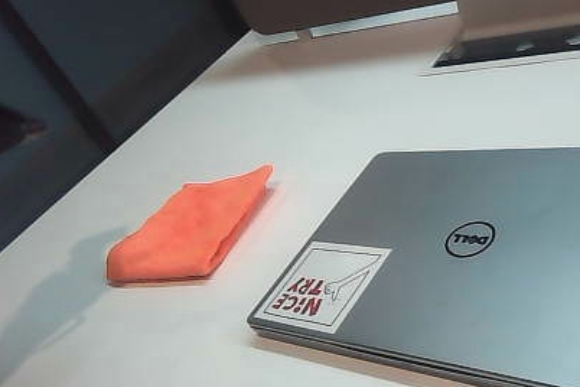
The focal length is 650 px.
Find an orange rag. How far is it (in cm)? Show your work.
Position in the image: (186, 238)
Opposite edges: (138, 280), (271, 164)
Size in pixels = √((271 - 138)² + (280 - 164)²) = 176 px
Physical size ≈ 18.7 cm
Distance from the camera = focal length · physical size / size in pixels = 650 · 18.7 / 176 = 69.1 cm
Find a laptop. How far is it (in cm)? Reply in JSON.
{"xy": [527, 272], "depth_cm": 45.4}
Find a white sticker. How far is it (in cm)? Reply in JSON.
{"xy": [331, 275], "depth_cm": 54.3}
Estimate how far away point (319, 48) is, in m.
1.021
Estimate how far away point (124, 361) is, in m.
0.605
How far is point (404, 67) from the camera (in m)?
0.844
